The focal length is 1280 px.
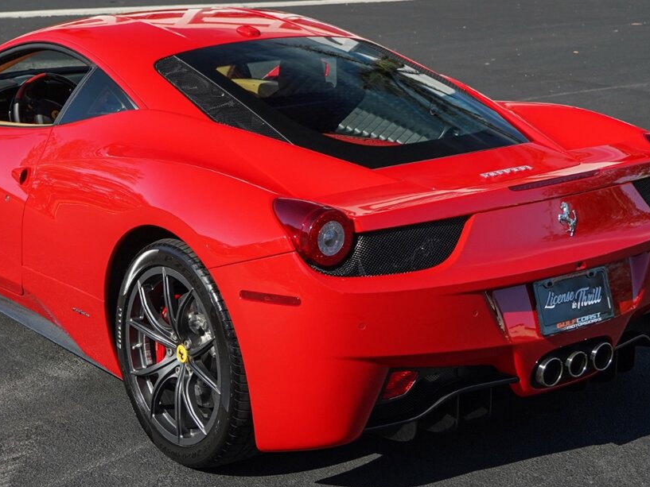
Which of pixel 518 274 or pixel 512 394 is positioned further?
pixel 512 394

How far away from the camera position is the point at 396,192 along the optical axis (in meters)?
4.08

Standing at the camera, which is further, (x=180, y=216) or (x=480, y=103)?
(x=480, y=103)

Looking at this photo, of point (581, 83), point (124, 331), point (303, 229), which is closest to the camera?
point (303, 229)

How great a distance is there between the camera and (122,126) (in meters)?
4.71

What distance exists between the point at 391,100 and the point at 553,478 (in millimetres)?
1542

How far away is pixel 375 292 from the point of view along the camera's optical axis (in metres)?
3.82

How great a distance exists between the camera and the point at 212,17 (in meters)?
5.46

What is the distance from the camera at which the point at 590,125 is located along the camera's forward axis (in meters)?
5.15

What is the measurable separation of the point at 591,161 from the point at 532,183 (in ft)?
1.39

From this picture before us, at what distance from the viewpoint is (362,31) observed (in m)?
15.7

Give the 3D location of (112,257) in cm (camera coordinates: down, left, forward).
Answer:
(5, 75, 453)

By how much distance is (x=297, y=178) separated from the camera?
13.6 feet

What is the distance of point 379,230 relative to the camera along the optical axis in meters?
3.89

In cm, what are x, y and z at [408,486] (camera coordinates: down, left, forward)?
(81, -28, 427)

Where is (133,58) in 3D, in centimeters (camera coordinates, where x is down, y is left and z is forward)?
(-72, 74, 492)

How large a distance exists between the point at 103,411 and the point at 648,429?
6.67 ft

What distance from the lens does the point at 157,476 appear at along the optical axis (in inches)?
171

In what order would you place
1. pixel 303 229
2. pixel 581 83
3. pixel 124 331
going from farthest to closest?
pixel 581 83, pixel 124 331, pixel 303 229

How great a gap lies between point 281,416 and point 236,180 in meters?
0.77

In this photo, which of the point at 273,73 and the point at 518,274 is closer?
the point at 518,274

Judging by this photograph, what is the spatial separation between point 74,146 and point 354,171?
1.20 metres

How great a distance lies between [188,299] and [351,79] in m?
1.24
